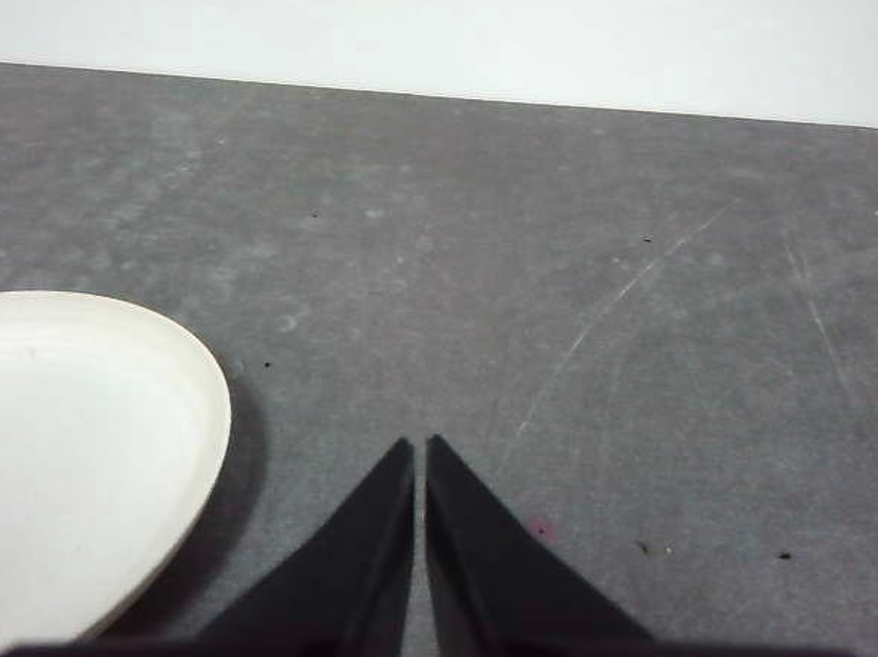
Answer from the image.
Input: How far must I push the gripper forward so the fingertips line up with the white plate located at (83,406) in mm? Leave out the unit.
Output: 146
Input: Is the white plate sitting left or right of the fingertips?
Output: left
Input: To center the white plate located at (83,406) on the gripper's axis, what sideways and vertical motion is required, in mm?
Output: left 142 / down 73
